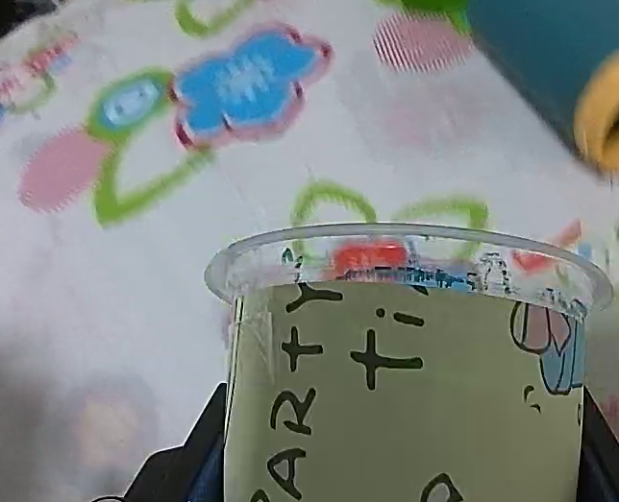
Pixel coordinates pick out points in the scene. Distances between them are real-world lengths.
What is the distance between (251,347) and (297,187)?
0.16 m

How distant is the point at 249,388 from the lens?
0.09m

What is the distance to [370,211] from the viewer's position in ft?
0.75

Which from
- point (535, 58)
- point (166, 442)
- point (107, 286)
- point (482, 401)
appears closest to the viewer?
point (482, 401)

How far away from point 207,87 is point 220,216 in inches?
3.61

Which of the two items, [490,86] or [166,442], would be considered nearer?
[166,442]

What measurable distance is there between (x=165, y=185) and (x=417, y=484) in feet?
0.71

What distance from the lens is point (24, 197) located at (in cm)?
28.5

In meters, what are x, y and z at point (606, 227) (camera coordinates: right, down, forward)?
(0.111, -0.009, 0.201)

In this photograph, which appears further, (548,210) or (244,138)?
(244,138)

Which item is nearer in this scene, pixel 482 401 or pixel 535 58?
pixel 482 401

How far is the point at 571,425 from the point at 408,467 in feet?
0.10

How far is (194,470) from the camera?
0.295 feet

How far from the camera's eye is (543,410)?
0.08 m

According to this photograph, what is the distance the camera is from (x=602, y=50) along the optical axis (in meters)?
0.18

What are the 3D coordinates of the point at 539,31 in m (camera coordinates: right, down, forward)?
(0.089, -0.088, 0.210)

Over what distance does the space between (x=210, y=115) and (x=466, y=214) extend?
0.14m

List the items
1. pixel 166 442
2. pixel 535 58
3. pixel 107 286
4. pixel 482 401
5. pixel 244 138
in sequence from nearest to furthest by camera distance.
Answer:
1. pixel 482 401
2. pixel 166 442
3. pixel 535 58
4. pixel 107 286
5. pixel 244 138

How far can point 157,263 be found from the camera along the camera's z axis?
23.9 centimetres

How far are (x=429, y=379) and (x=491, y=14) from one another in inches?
8.31

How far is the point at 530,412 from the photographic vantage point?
77 mm

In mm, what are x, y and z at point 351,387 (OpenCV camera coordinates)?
(5, 18, 76)

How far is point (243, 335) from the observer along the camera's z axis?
0.302 ft
